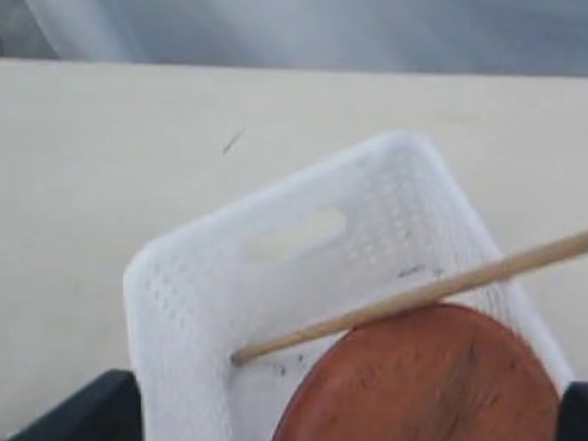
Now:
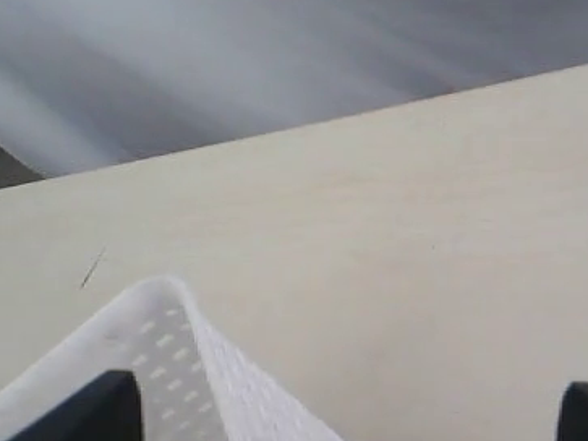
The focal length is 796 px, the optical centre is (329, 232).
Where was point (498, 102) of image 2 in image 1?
[581, 90]
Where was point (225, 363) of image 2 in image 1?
[457, 186]
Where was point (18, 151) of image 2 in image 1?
[64, 40]
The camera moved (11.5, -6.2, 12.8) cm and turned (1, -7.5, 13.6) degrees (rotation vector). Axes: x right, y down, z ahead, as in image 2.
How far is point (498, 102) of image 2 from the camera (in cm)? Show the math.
In image 1: (581, 90)
Lens distortion: small
Without the rotation = (581, 90) rotated by (-1, 7.5, -13.6) degrees = (657, 27)
Parallax in x = 657 - 498 = 159 px
Pixels from centre = 657 - 329 = 328 px
Depth = (focal length * move right - pixels from centre * move ahead) / parallax = (796 * 11.5 - 328 * 12.8) / 159 = (9154 - 4198.4) / 159 = 4955.6 / 159 = 31.2 cm
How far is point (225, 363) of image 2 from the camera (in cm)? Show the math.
In image 1: (457, 186)
Lens distortion: small
Without the rotation = (457, 186) rotated by (-1, 7.5, -13.6) degrees = (552, 157)
Parallax in x = 552 - 225 = 327 px
Pixels from centre = 552 - 329 = 223 px
Depth = (focal length * move right - pixels from centre * move ahead) / parallax = (796 * 11.5 - 223 * 12.8) / 327 = (9154 - 2854.4) / 327 = 6299.6 / 327 = 19.3 cm
